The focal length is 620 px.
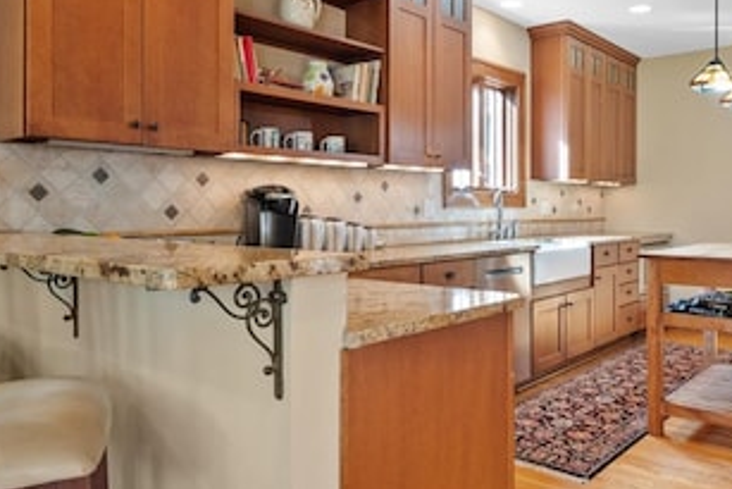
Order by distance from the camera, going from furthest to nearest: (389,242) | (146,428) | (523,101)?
1. (523,101)
2. (389,242)
3. (146,428)

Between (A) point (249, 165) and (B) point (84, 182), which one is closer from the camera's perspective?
(B) point (84, 182)

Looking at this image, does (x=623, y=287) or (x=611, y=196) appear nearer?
(x=623, y=287)

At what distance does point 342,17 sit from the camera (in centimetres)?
345

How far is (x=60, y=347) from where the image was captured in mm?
1745

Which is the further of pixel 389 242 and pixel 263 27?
pixel 389 242

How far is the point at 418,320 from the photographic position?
1172 millimetres

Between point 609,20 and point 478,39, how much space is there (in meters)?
1.13

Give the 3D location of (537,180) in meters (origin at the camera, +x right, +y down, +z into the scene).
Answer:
(1.42, -0.54, 4.93)

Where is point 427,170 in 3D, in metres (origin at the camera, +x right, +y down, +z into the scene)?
(0.40, -0.47, 3.81)

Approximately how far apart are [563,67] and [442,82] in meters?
1.69

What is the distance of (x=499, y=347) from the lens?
1488 millimetres

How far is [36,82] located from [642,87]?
5418 millimetres

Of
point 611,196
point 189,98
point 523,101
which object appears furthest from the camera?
point 611,196

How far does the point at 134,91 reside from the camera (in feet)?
7.58

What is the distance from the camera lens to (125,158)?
2.63 meters

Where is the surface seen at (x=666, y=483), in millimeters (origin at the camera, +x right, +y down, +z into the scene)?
(1246, 975, 2498)

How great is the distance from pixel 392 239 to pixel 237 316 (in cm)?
275

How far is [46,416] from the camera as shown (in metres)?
1.15

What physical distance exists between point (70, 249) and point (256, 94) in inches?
65.1

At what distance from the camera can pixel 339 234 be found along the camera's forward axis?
304cm

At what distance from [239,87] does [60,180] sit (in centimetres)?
78

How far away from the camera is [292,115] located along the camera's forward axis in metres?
3.23
